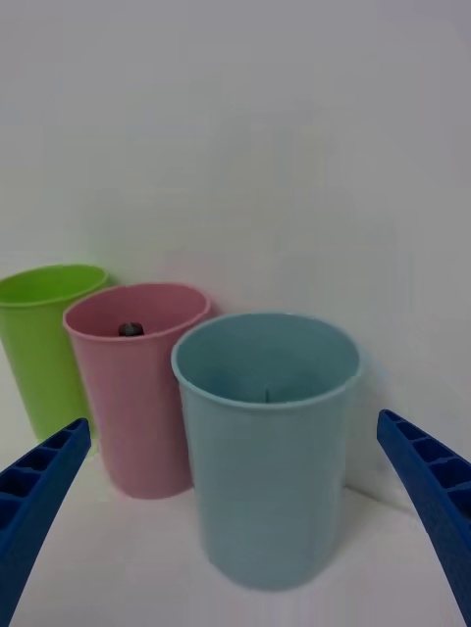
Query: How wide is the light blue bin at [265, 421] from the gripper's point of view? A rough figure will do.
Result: Around 14cm.
